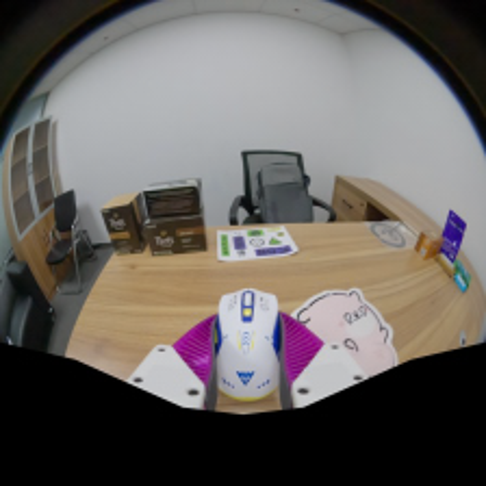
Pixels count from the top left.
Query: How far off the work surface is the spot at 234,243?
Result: Its height is 0.000 meters.
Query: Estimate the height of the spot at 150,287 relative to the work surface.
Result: It's 0.000 meters up.
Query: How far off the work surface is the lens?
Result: It's 0.284 meters up.
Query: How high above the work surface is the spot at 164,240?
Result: Its height is 0.048 meters.
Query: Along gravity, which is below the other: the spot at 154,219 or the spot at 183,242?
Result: The spot at 183,242 is lower.
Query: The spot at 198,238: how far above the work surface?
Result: It's 0.042 meters up.
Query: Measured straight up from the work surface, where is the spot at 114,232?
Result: Its height is 0.076 meters.
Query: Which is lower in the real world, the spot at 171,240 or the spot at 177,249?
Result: The spot at 177,249 is lower.
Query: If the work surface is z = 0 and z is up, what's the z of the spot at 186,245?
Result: Its height is 0.024 meters.
